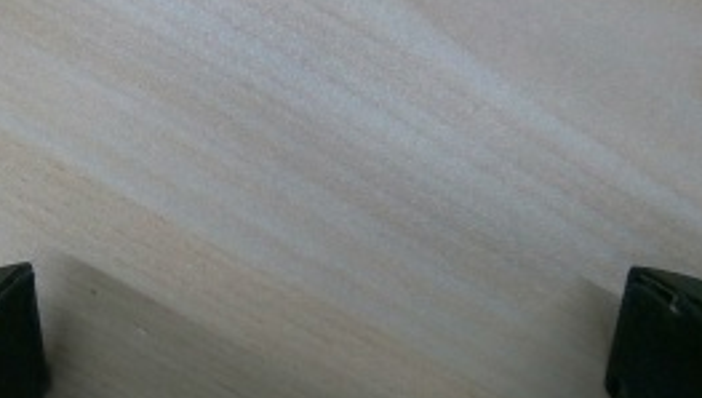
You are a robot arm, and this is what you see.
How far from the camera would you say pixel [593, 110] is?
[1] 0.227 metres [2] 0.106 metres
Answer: 2
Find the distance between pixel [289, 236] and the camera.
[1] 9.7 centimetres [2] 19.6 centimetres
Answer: 1
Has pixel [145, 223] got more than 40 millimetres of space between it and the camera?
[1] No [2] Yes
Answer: 2
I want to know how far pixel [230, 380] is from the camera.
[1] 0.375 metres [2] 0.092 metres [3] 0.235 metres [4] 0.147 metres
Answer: 2
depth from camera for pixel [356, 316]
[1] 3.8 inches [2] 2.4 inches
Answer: 1
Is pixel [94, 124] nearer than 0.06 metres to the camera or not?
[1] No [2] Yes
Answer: 1
